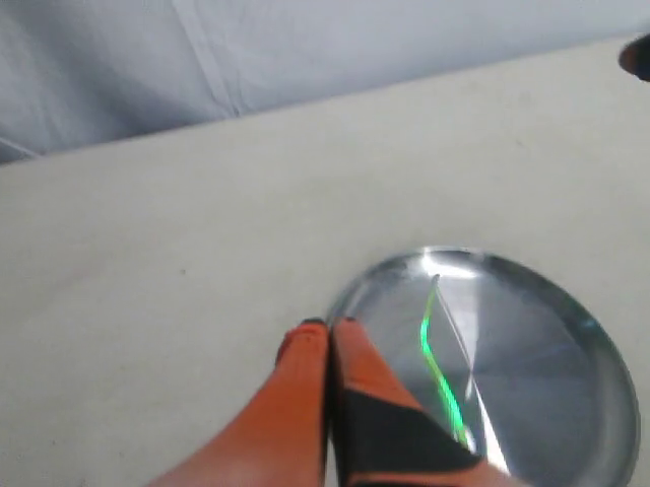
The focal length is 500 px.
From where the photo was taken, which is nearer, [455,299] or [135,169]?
[455,299]

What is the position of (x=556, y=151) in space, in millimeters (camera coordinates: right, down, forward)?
(299, -89, 648)

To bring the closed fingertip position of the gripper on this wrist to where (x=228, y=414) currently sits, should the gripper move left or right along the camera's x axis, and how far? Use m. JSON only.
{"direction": "left", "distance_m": 0.078}

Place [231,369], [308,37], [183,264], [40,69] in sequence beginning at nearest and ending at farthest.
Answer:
1. [231,369]
2. [183,264]
3. [40,69]
4. [308,37]

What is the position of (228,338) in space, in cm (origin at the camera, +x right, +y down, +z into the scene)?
(-8.6, 10.6, 45.0)

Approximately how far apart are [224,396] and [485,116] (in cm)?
51.3

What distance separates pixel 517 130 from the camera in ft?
2.230

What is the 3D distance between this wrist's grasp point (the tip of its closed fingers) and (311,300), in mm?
364

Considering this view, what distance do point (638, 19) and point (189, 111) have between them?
0.752 meters

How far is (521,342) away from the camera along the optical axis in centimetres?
43.3

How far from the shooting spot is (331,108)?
27.94 inches

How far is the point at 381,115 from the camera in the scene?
2.294ft

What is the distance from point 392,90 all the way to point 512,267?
14.14 inches

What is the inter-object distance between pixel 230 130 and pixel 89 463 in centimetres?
41.9

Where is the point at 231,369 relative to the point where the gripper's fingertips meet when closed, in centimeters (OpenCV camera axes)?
(-8.1, 9.6, 31.0)

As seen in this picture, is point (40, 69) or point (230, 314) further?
point (40, 69)

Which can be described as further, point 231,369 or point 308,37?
point 308,37

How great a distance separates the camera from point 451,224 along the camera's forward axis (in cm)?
55.2

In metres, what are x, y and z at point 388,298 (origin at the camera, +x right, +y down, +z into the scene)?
(0.063, 0.075, 0.483)

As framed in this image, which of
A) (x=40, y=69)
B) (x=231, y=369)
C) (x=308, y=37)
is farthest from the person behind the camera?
(x=308, y=37)

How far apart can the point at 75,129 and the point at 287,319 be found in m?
0.399

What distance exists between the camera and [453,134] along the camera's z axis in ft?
2.197

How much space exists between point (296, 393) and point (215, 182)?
0.530 metres

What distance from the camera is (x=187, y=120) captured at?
69.3 centimetres

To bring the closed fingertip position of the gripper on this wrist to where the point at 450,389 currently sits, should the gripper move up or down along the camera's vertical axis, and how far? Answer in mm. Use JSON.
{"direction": "down", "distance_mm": 108}

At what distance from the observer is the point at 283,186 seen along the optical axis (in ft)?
1.942

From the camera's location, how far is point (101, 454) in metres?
0.380
